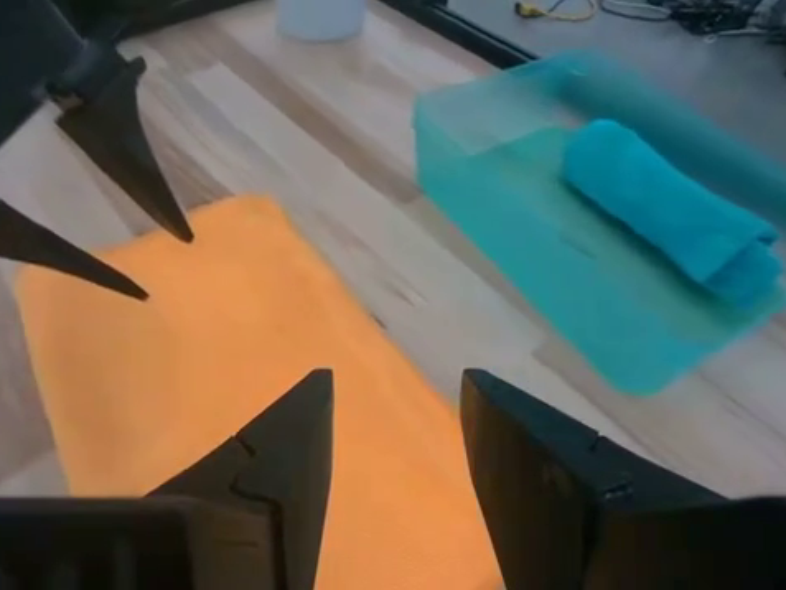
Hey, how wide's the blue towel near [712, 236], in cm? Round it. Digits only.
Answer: 5
